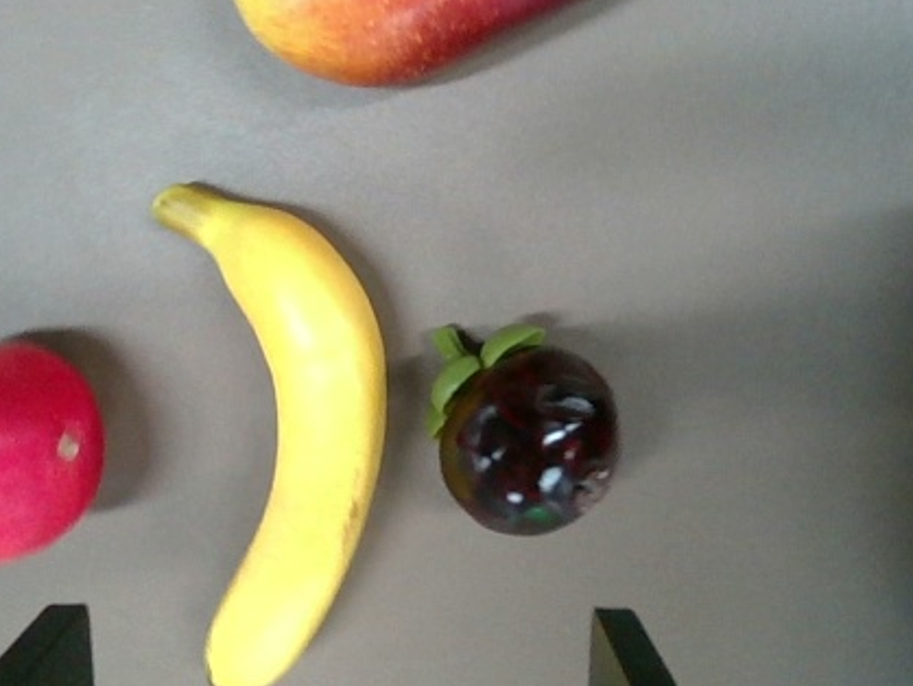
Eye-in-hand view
**Question:** Would the NumPy slice img[:, :img.shape[1] // 2] include the banana?
[a] yes
[b] no
**Answer:** [a]

**Question:** Poking the banana so it drifts toward the dark green-capped fruit at column 525, row 420: right or left side, as the camera sees it?
[a] left
[b] right
**Answer:** [a]

**Question:** In pixel coordinates where y counts downward from the top row, which of the dark green-capped fruit at column 525, row 420 or the banana has the larger y value?
[a] the dark green-capped fruit
[b] the banana
**Answer:** [a]

